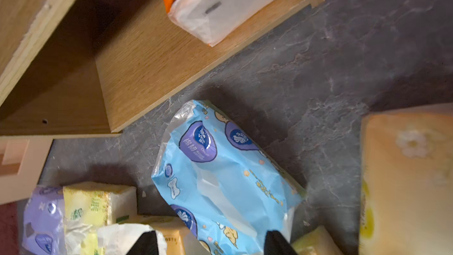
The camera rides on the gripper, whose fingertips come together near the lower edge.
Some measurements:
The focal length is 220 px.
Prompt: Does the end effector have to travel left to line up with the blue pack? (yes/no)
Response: No

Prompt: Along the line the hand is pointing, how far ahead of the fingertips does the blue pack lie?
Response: 3.5 inches

